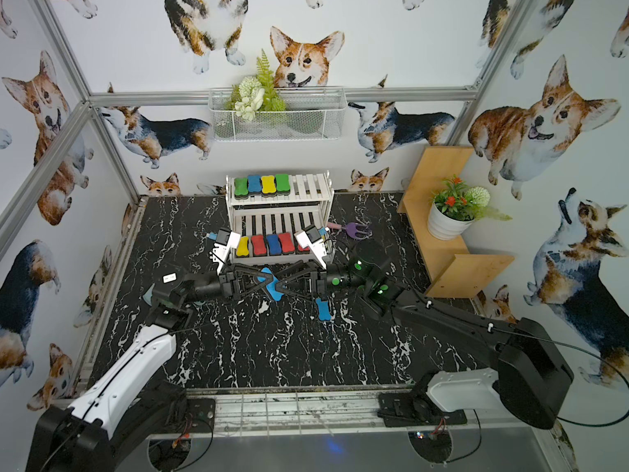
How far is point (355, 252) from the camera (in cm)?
59.0
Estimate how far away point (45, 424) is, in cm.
40.3
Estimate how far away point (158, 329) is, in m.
0.563
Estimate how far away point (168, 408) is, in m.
0.625
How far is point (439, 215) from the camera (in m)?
0.931
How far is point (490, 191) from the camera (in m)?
0.916
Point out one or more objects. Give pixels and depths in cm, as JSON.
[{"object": "purple pink toy rake", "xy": [353, 229], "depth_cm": 113.1}, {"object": "wooden corner shelf", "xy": [452, 272], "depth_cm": 83.1}, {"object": "potted plant white pot", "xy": [456, 205], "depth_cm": 90.2}, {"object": "artificial fern white flowers", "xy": [252, 95], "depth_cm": 80.4}, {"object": "white wire basket", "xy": [306, 108], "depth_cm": 95.5}]
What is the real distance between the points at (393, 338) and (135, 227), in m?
0.963
